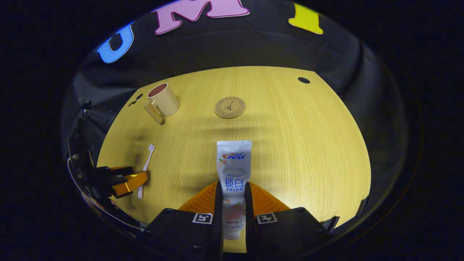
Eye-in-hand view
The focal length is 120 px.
Operator: How much distance separates the camera from the coaster located at (x=231, y=106)?
A: 35 centimeters
B: 73 centimeters
C: 16 centimeters
Robot: A
Operator: how wide would u say the coaster located at (x=231, y=106) is
A: 5 centimeters
B: 9 centimeters
Robot: B
Operator: When you look at this photo, can you tell me which of the two, the cup located at (x=163, y=100) or the white toothpaste tube located at (x=234, y=149), is positioned farther away from the camera that took it?
A: the white toothpaste tube
B: the cup
Robot: B
